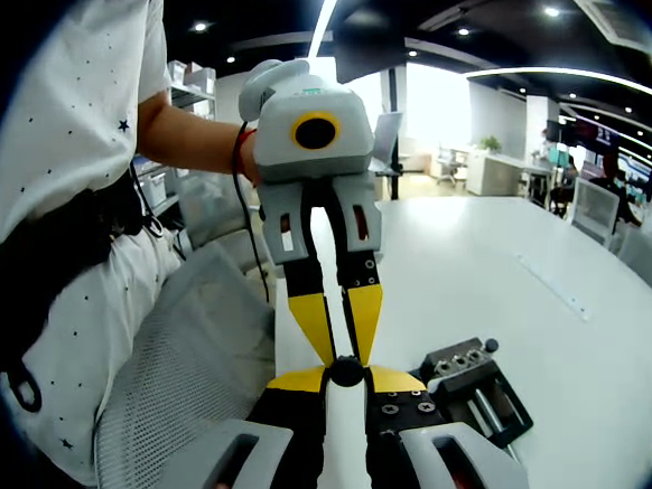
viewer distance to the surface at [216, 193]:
1.57 metres.
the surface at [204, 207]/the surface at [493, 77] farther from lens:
The surface at [493, 77].
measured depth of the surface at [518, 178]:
2.92 metres.
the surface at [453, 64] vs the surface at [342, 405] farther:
The surface at [453, 64].
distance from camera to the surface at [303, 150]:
0.13 metres.
